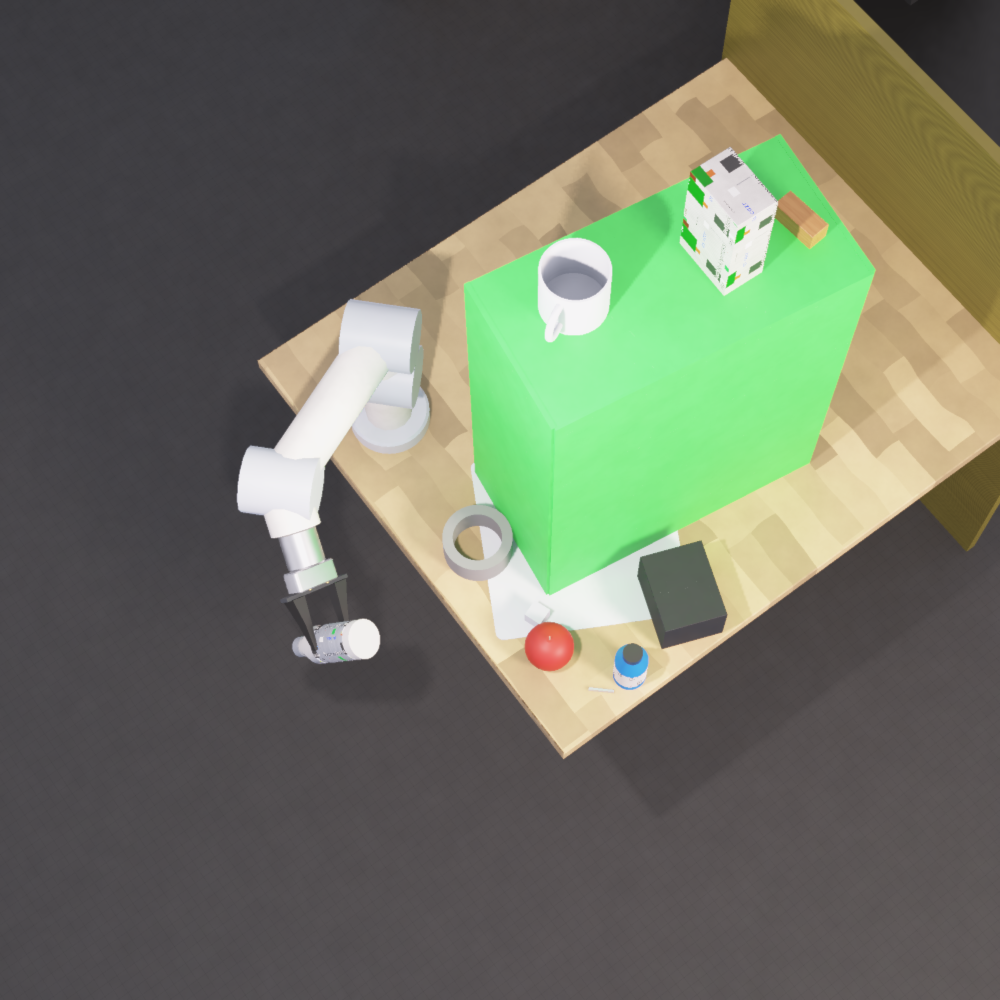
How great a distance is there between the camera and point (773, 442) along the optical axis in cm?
285.2

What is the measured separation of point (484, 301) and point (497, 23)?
187.2cm

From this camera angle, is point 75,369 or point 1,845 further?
point 75,369

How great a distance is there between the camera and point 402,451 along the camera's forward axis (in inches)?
119.70

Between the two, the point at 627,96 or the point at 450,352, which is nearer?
the point at 450,352

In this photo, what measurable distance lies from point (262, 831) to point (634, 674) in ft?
3.204

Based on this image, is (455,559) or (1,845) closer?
(455,559)

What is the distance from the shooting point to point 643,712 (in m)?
3.562

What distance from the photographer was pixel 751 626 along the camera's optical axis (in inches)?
142.68

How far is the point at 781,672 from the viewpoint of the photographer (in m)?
3.588

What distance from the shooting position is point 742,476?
2917 millimetres

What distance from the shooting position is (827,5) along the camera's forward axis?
294.7 cm

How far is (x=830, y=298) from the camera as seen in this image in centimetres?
246.8

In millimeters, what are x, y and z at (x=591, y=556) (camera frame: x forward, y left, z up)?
(2885, -138, -85)

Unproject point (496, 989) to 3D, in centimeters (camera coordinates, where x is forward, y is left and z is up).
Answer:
(337.0, 0.6, -86.1)

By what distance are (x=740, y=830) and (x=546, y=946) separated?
16.13 inches

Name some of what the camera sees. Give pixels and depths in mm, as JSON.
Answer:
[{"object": "bottle", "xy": [630, 666], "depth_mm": 2812}]

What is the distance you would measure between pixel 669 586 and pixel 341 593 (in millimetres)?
488
